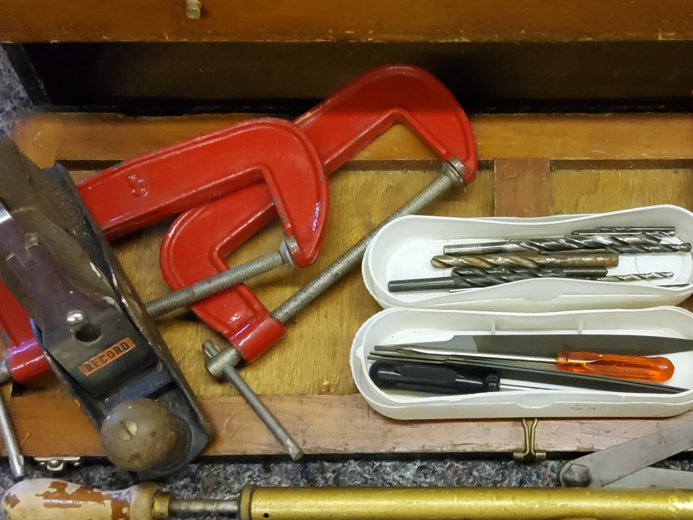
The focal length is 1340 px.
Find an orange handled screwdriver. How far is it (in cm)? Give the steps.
Position in the image: (575, 363)
Opposite edges: (400, 352), (674, 371)
Size in pixels = √((674 - 400)² + (371 - 352)²) = 275 px
Actual size ≈ 17.3 cm
Distance from the camera = focal length × actual size / size in pixels = 1340 × 17.3 / 275 = 84.3 cm
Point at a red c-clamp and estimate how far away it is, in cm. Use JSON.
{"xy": [182, 192], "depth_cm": 88.8}
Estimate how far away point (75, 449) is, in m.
0.833
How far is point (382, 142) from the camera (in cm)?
94.8
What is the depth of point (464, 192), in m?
0.939
